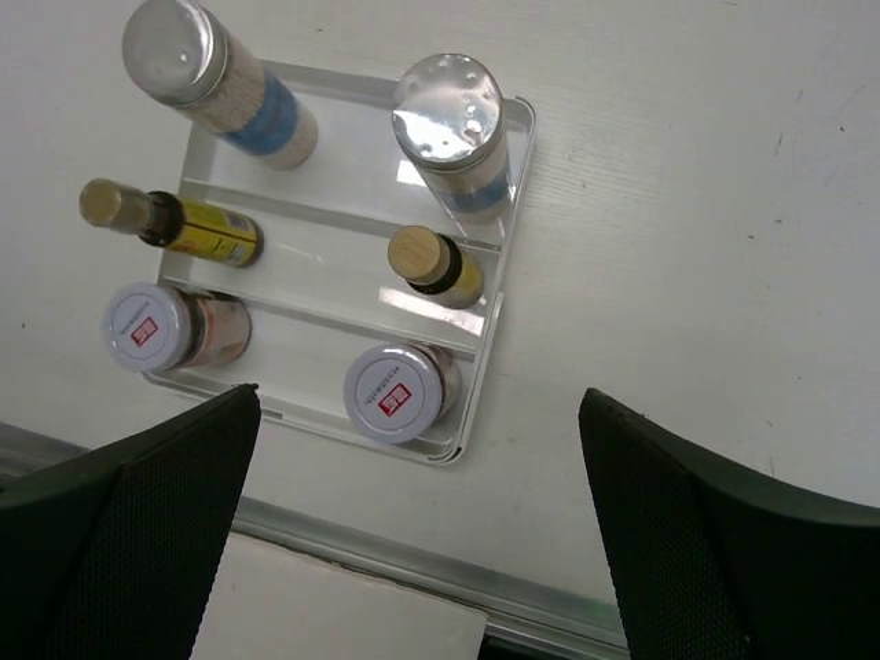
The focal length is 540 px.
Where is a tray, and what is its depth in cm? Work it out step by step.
Pixel: (325, 299)
Opposite edges: (298, 427), (378, 79)
Size in pixels = √((378 - 298)² + (427 - 79)²) = 357 px
Real size ≈ 28.8 cm
Distance = focal length × real size / size in pixels = 540 × 28.8 / 357 = 43.6 cm
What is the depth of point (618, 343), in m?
0.41
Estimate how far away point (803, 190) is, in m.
0.39
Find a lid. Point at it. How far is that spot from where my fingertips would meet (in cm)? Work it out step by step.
Where the fingertips would meet: pixel (417, 398), depth ≈ 14.9 cm
Lid: pixel (392, 392), depth ≈ 33.4 cm
Forward = object depth - fingertip depth = 33.4 - 14.9 = 18.5 cm
Right of the fingertips ≈ -2.3 cm
Down from the fingertips ≈ 1.7 cm
Total distance = √(forward² + right² + down²) = √(18.5² + (-2.3)² + 1.7²) = 18.7 cm
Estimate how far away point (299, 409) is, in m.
0.45
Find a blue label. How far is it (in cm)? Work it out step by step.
Pixel: (270, 129)
Opposite edges: (246, 150), (288, 91)
Size in pixels = √((288 - 246)² + (150 - 91)²) = 72 px
Real size ≈ 5.1 cm
Distance = focal length × real size / size in pixels = 540 × 5.1 / 72 = 38.2 cm
